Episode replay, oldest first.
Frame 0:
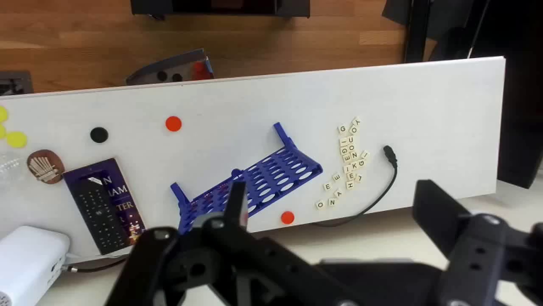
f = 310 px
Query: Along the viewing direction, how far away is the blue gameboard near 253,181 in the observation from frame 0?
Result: around 56.8 cm
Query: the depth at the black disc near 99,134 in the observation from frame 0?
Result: around 63.1 cm
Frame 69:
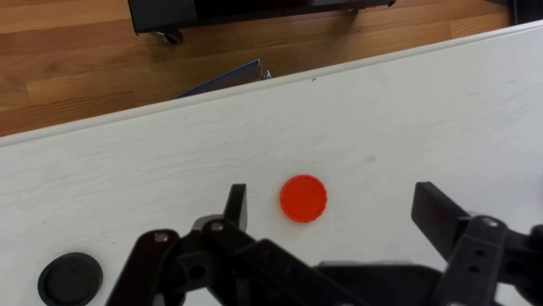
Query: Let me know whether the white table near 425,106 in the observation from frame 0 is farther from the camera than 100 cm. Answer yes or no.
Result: no
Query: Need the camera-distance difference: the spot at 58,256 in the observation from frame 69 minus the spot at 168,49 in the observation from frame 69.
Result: around -62.4 cm
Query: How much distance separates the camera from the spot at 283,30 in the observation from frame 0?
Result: around 127.7 cm
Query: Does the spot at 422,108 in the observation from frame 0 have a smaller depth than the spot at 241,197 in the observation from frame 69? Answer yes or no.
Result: no
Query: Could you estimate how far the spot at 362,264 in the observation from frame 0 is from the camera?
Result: around 9.7 cm
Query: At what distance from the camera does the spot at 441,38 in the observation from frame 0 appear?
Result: around 138.3 cm
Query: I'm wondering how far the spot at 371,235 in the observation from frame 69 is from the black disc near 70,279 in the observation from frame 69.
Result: around 19.3 cm
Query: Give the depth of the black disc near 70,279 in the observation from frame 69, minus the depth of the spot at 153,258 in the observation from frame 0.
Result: 8.4 cm
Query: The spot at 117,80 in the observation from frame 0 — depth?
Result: around 120.8 cm
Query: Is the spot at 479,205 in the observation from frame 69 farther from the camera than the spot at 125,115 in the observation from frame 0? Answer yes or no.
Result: no
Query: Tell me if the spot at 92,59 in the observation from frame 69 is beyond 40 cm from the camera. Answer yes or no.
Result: yes
